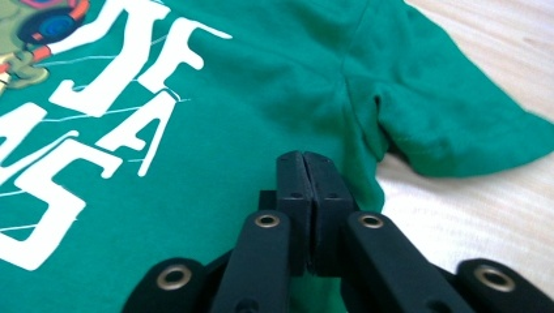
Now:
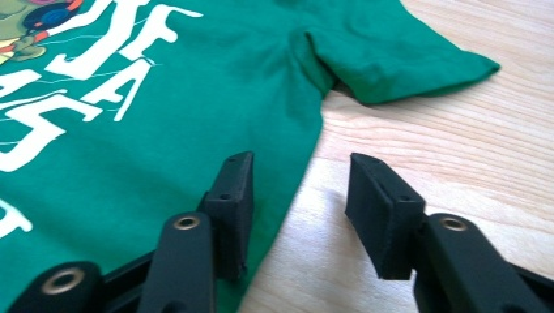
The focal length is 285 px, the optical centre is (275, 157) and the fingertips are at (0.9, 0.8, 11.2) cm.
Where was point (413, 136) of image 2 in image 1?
[463, 227]
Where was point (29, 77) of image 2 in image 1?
[33, 117]
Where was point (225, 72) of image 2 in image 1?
[265, 115]
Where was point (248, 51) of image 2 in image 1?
[292, 90]
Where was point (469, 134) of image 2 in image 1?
[521, 230]
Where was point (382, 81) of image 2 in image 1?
[448, 158]
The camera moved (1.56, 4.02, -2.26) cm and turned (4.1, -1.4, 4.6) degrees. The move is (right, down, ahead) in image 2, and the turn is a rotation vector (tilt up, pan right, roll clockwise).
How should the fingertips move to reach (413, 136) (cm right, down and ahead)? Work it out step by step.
Same point in image 1: (463, 227)
Lens distortion: small
Corrected for the turn = (463, 227) rotated by (-4.1, 1.4, -4.6) degrees = (483, 234)
Parallax in y = 234 - 136 = 98 px
Pixels from centre = 234 - 157 = 77 px
Depth = (focal length · move down - pixels from centre · move ahead) / parallax = (285 · 4.02 - 77 · (-2.26)) / 98 = (1145.7 - (-174.02)) / 98 = 1319.72 / 98 = 13.5 cm
Right of the camera = (x - centre x) · depth / focal length = (413 - 275) · 13.5 / 285 = 6.5 cm
Down from the camera = (y - centre y) · depth / focal length = (136 - 157) · 13.5 / 285 = -1.0 cm
From the fingertips = (right, down, depth) - fingertips = (6.5, -1.0, 13.5) - (0.9, 0.8, 11.2) = (5.6, -1.8, 2.3) cm
Would the fingertips close on that exact spot? no
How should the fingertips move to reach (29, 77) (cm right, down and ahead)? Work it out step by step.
Same point in image 1: (33, 117)
Lens distortion: small
Corrected for the turn = (33, 117) rotated by (-4.1, 1.4, -4.6) degrees = (44, 157)
Parallax in y = 157 - 77 = 80 px
Pixels from centre = 157 - 157 = 0 px
Depth = (focal length · move down - pixels from centre · move ahead) / parallax = (285 · 4.02 - 0 · (-2.26)) / 80 = (1145.7 - 0) / 80 = 1145.7 / 80 = 14.3 cm
Right of the camera ≈ -12.5 cm
Down from the camera ≈ -4.1 cm
From the fingertips = (right, down, depth) - fingertips = (-12.5, -4.1, 14.3) - (0.9, 0.8, 11.2) = (-13.4, -4.9, 3.1) cm
Would the fingertips close on that exact spot? no
